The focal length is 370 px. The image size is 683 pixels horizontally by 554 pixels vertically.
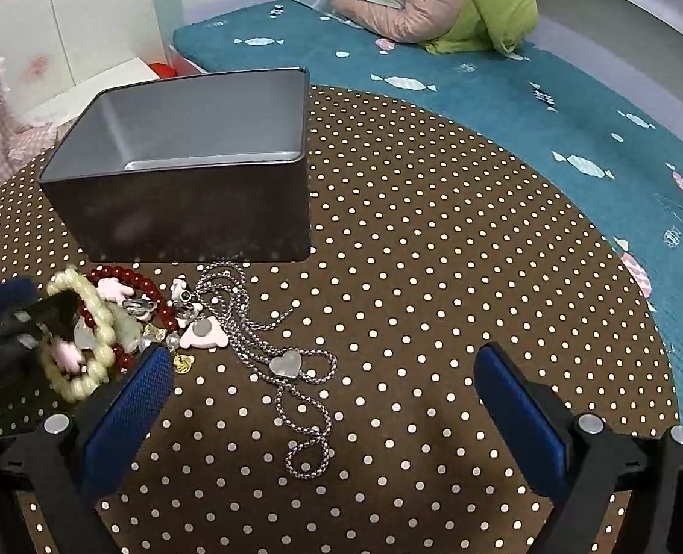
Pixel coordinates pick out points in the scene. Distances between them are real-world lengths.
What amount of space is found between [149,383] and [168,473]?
0.076 metres

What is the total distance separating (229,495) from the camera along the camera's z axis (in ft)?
0.436

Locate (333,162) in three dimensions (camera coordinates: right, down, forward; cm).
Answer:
(-0.5, -7.8, 24.7)

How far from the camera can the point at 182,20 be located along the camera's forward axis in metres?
1.054

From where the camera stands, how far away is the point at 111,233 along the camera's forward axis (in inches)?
6.85

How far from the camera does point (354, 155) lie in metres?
0.253

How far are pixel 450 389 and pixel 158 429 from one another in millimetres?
135

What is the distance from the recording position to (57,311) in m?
0.155

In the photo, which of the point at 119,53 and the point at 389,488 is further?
the point at 119,53

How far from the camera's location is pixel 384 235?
0.214 meters

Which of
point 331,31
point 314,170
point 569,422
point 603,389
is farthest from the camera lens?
point 331,31

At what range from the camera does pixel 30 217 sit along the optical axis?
212 mm

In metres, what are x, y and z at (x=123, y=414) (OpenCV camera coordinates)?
(-0.052, 0.035, 0.075)

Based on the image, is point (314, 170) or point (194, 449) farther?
point (314, 170)

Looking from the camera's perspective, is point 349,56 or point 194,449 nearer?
point 194,449

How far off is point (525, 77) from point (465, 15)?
273 millimetres

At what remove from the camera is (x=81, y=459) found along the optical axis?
0.055 metres

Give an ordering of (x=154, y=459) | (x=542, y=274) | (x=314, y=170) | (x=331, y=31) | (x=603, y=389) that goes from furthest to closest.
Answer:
(x=331, y=31), (x=314, y=170), (x=542, y=274), (x=603, y=389), (x=154, y=459)

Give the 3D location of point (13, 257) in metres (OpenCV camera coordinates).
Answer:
(-0.235, -0.007, 0.190)

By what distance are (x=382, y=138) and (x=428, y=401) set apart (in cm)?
19.2

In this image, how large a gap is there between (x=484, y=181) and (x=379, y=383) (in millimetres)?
162

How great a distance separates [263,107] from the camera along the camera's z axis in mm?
214

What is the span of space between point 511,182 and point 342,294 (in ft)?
0.505
